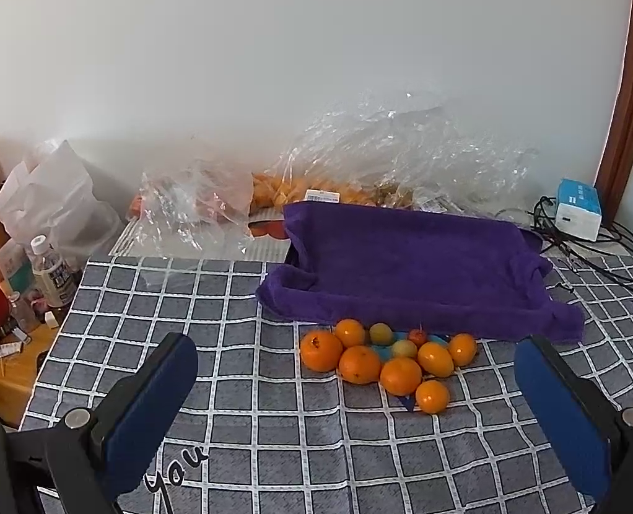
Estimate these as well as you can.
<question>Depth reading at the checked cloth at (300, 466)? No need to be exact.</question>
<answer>287 millimeters</answer>
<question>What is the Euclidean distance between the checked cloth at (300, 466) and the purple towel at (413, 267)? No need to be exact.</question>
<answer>306 millimeters</answer>
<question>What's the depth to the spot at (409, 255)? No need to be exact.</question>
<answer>525 millimeters</answer>
